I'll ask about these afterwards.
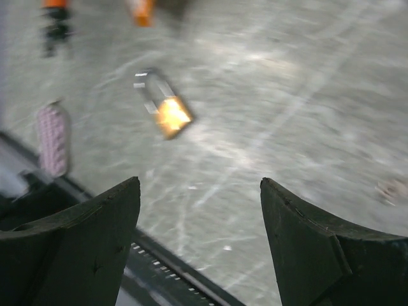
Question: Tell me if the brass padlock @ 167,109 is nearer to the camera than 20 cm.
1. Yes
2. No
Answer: 2.

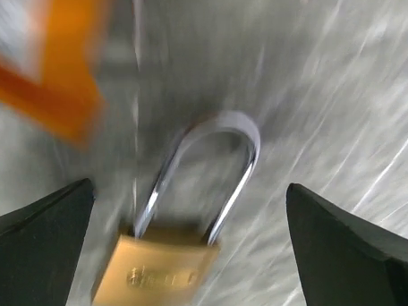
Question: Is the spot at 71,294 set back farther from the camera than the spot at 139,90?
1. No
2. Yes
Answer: 2.

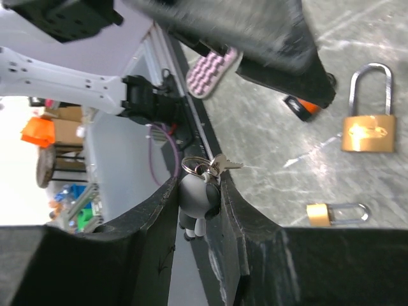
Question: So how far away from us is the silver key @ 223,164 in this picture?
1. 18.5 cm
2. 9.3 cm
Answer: 1.

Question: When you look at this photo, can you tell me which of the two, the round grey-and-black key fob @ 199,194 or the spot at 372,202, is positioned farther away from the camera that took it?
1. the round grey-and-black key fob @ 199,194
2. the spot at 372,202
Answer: 2.

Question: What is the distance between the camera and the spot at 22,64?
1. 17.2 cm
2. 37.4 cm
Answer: 2.

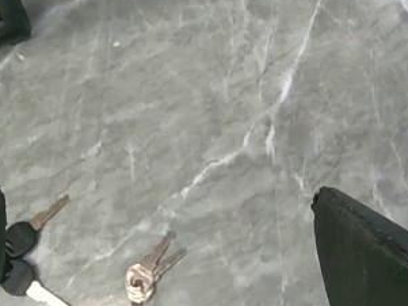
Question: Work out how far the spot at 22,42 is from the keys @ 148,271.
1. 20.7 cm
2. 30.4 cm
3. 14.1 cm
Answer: 1.

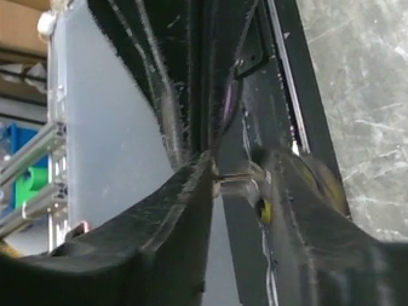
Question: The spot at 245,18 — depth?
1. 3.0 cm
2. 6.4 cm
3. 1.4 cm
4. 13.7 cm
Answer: 4.

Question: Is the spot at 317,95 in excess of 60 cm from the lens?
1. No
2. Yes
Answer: 1.

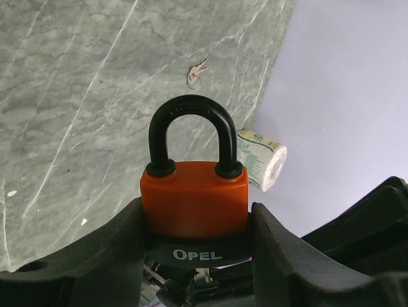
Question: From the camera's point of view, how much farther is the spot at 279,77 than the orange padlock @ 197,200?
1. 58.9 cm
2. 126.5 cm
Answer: 1.

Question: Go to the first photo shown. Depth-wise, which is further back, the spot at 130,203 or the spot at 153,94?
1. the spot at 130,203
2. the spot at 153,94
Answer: 2.

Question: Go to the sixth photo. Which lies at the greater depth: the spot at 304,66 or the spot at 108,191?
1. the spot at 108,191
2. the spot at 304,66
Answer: 2.

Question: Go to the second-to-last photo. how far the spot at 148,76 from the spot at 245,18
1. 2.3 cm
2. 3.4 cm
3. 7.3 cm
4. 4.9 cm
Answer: 4.

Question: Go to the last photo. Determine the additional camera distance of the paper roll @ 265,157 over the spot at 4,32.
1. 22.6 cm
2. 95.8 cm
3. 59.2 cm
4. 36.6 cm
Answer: 4.

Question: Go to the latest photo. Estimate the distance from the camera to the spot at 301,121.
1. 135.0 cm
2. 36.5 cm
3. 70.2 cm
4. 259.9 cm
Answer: 3.

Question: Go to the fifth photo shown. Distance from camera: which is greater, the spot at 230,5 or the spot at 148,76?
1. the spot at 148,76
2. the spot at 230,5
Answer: 1.

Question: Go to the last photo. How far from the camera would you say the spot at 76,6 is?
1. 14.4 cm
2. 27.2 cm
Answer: 2.

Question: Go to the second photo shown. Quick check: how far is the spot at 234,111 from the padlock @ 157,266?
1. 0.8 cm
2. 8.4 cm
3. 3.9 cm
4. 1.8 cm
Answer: 2.

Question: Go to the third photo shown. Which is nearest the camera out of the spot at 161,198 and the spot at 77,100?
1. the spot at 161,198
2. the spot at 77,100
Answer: 1.

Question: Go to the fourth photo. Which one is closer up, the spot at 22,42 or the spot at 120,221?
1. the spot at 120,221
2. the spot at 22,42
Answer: 1.

